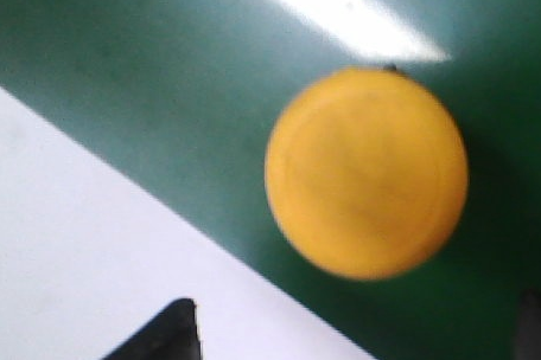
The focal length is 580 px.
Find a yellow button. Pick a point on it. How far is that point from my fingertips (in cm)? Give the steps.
Where the fingertips would meet: at (369, 341), depth ≈ 11.7 cm
Yellow button: at (367, 177), depth ≈ 12.2 cm
Forward = object depth - fingertip depth = 12.2 - 11.7 = 0.5 cm
Right of the fingertips ≈ 0.0 cm
Down from the fingertips ≈ -3.3 cm
Straight-line distance = √(forward² + right² + down²) = √(0.5² + 0.0² + (-3.3)²) = 3.3 cm
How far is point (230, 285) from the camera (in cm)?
26.8
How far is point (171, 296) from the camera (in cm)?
27.2
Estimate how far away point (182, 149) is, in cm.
18.7
